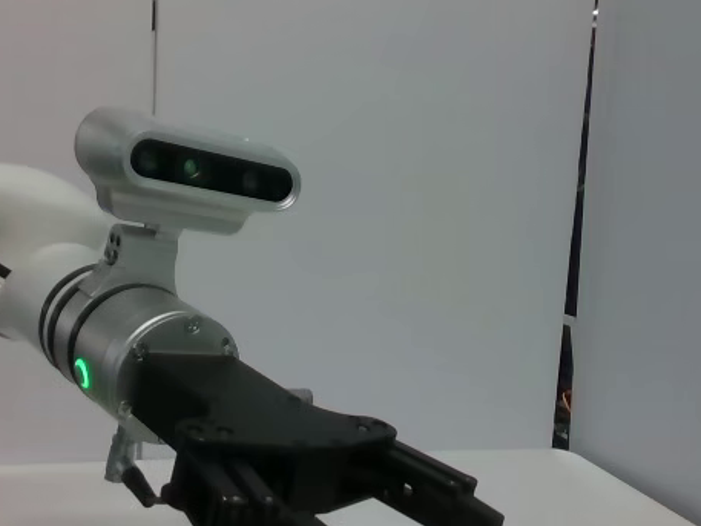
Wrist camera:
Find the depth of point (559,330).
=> 916 mm.
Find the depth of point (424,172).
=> 849 mm.
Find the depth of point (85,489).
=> 737 mm.
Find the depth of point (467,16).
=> 838 mm.
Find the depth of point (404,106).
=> 833 mm.
